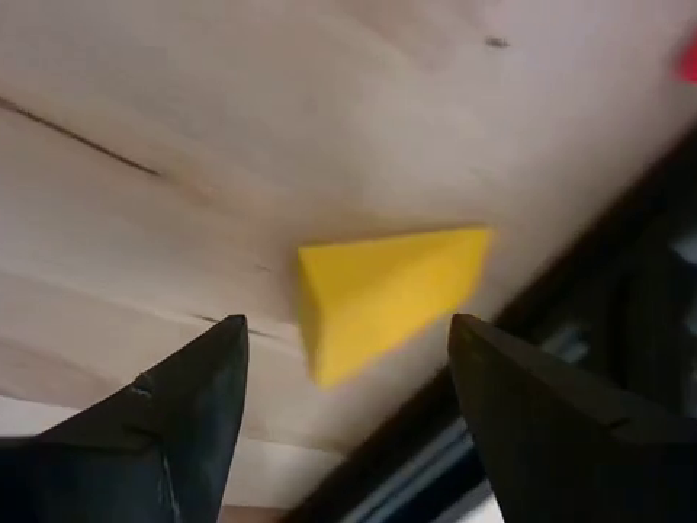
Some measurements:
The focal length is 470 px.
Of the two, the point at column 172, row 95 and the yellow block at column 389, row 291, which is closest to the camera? the point at column 172, row 95
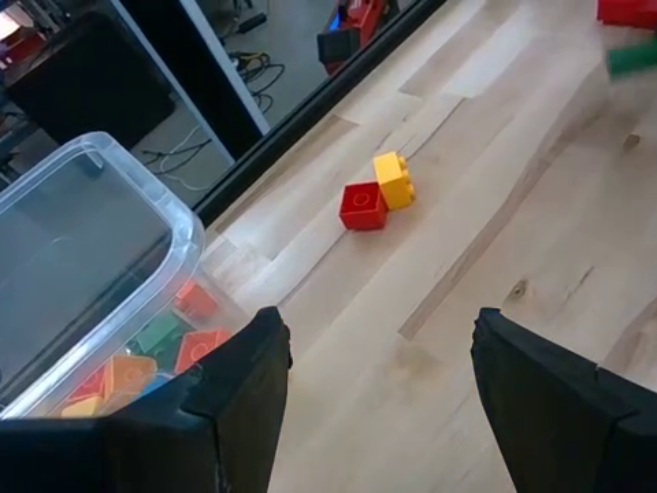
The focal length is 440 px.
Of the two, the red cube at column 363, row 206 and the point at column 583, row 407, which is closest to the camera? the point at column 583, row 407
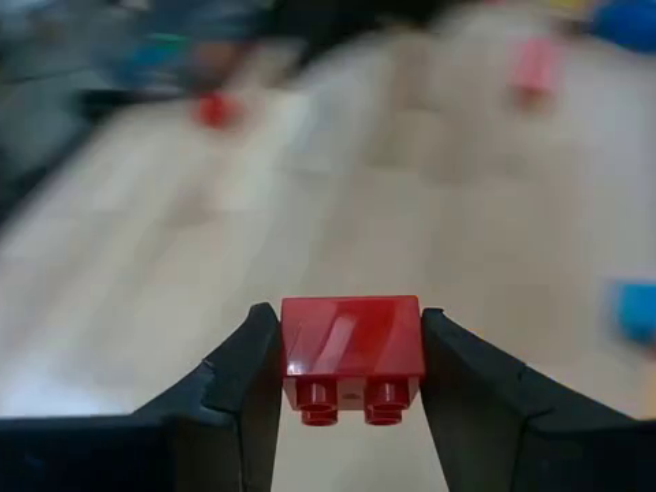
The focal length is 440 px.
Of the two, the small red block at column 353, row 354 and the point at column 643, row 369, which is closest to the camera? the small red block at column 353, row 354
